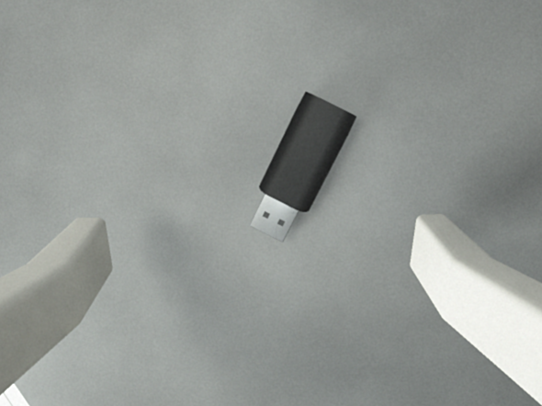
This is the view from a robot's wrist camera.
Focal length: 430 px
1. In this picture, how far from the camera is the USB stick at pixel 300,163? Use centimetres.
It's about 13.0 centimetres away.
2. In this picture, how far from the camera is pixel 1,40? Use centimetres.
It's about 14.5 centimetres away.
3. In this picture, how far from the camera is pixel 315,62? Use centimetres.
It's about 13.4 centimetres away.
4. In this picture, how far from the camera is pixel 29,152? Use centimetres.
It's about 15.1 centimetres away.
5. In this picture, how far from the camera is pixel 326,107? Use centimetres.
It's about 12.6 centimetres away.
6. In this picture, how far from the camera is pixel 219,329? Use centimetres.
It's about 15.5 centimetres away.
